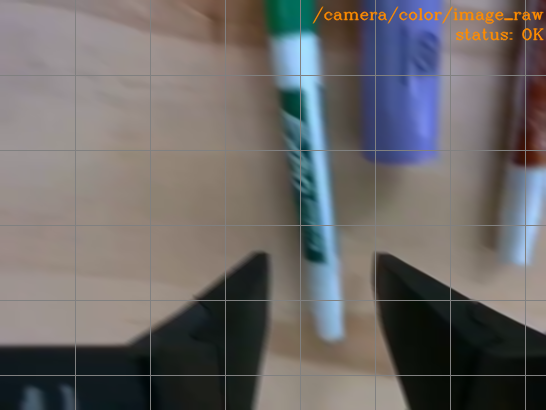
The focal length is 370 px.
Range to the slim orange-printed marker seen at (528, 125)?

9.4 cm

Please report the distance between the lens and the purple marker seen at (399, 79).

8.4 cm

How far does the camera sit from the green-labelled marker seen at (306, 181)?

10.0 cm

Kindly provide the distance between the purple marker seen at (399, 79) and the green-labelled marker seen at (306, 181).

3.4 cm

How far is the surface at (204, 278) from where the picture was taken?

12.2 cm

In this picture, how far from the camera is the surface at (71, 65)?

9.7 cm

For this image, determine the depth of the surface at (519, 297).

12.5 cm

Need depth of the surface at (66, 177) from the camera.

10.9 cm

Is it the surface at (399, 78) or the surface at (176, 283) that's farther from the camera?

the surface at (176, 283)

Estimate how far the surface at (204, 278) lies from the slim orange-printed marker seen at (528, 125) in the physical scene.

10.5 cm

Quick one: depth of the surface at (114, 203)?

11.2 cm

